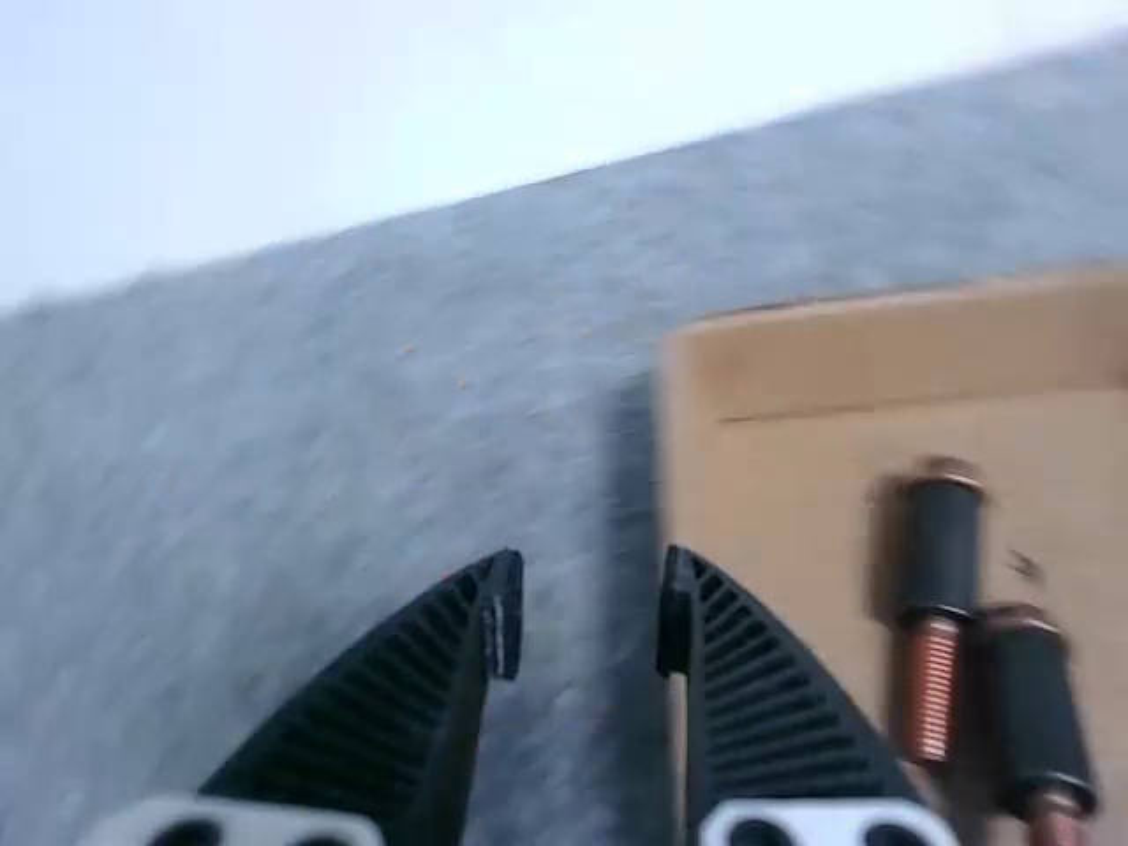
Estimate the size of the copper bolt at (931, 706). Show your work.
Actual span ≈ 3.1 cm
Opposite edges: (930, 762), (933, 616)
Span in pixels = sqrt((933 - 930)^2 + (762 - 616)^2) = 146 px
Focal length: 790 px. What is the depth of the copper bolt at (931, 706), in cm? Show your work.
Depth = focal length * actual span / span in pixels = 790 * 3.1 / 146 = 16.8 cm
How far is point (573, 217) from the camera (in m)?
0.337
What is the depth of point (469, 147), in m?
0.349
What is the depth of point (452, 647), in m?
0.104
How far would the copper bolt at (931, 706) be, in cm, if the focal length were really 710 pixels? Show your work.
Depth = focal length * actual span / span in pixels = 710 * 3.1 / 146 = 15.1 cm
